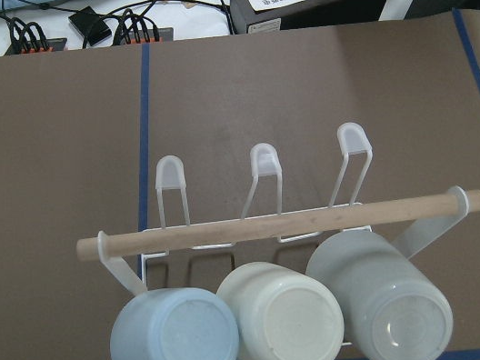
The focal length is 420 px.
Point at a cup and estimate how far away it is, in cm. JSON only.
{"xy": [397, 315], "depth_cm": 23.9}
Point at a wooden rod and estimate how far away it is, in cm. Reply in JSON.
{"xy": [394, 211], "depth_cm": 25.5}
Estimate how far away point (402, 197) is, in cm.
44.1
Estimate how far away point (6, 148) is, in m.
0.50
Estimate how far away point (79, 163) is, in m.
0.48
